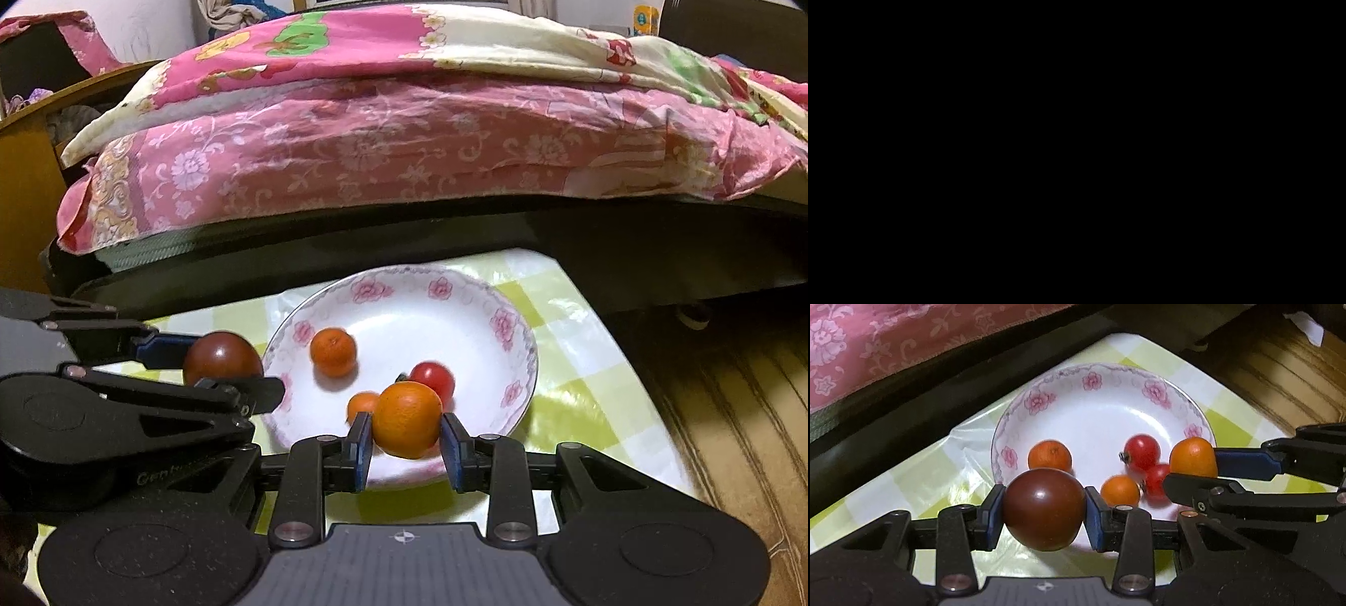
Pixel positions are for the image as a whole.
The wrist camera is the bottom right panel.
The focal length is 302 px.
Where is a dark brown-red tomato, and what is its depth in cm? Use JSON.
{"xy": [1043, 509], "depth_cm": 12.1}
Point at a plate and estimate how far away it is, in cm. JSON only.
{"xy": [1095, 408], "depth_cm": 28.4}
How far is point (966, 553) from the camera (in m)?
0.072
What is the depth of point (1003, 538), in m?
0.221
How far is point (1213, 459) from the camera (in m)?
0.155
